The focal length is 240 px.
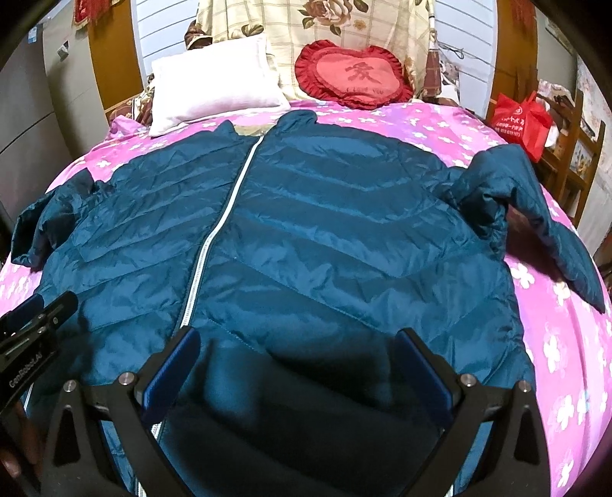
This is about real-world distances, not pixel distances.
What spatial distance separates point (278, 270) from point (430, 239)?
0.422 ft

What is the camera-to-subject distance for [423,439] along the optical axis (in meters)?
0.086

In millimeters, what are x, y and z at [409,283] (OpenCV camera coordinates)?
(79, 16, 149)

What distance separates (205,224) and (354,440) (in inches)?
8.26

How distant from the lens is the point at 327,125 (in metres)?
0.334

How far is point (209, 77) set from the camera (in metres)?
0.501

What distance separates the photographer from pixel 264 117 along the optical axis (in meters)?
0.489

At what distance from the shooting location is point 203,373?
118 millimetres

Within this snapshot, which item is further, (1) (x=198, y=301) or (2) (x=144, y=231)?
(2) (x=144, y=231)

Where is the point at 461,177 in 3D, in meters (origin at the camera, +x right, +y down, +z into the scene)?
(0.161, -0.081, 0.175)

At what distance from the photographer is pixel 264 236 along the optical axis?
18.2cm

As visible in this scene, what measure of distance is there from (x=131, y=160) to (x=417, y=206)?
0.460 m

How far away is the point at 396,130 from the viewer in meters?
0.428

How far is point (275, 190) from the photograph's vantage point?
0.243 m

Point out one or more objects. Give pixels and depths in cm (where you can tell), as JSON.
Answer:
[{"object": "red bag", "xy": [522, 118]}, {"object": "teal quilted jacket", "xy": [325, 229], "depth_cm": 18.6}]

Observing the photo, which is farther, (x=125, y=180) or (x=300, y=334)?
(x=125, y=180)

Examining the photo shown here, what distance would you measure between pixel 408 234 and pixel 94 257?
0.314m

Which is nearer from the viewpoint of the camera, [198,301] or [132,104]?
[198,301]
